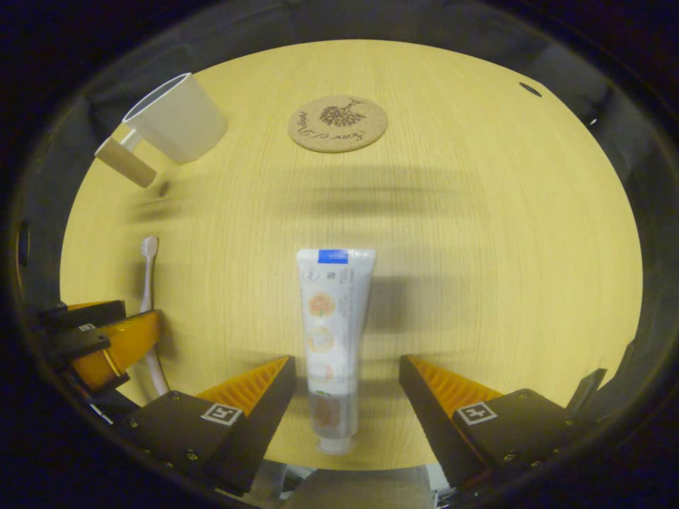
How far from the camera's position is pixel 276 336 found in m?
0.147

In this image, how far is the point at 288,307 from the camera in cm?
15.0

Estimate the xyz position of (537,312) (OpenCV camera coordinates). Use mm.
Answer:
(165, 55, 129)

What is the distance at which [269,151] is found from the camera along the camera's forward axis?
0.598 feet

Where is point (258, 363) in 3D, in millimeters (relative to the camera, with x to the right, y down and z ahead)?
(-62, 91, 143)

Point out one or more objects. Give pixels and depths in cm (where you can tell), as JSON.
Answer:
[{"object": "toothbrush", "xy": [147, 283]}, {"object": "white toothpaste tube", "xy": [331, 332], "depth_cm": 12.5}, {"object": "cup", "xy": [177, 116]}, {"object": "round cork coaster", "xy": [337, 124], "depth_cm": 17.9}]

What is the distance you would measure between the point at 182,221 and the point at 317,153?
14.5 cm

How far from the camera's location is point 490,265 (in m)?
0.143

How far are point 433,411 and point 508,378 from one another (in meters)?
0.109

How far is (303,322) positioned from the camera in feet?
0.482

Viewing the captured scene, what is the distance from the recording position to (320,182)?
0.555 ft

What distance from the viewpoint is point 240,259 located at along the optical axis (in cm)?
16.1

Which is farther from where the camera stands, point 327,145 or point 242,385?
point 327,145

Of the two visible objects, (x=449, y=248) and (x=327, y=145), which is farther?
(x=327, y=145)

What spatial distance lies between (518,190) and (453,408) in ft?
0.673

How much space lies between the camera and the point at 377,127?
176 millimetres

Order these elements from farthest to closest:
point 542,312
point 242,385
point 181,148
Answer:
point 181,148
point 542,312
point 242,385

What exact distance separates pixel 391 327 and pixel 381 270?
1.75 inches
